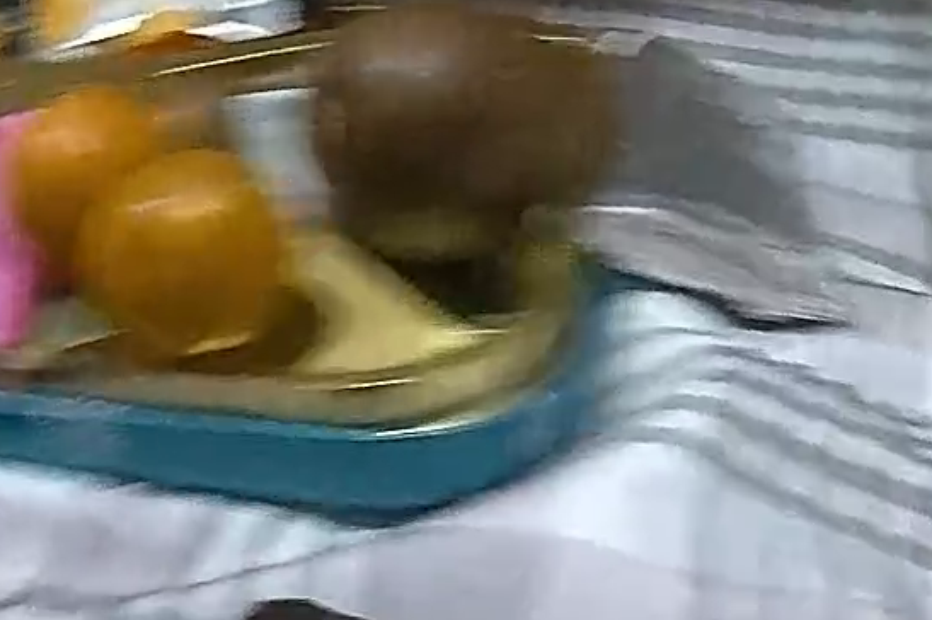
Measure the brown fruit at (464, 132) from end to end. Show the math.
Real span ≈ 5.5 cm
Edge pixels: (464, 9), (464, 259)
Apparent span = 259 - 9 = 250 px
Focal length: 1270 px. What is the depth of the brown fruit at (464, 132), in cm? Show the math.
Depth = focal length * real span / apparent span = 1270 * 5.5 / 250 = 27.9 cm
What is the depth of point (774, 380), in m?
0.244
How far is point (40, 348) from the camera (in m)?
0.242
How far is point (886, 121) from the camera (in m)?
0.357
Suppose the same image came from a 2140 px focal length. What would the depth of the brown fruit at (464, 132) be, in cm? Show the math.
Depth = focal length * real span / apparent span = 2140 * 5.5 / 250 = 47.1 cm
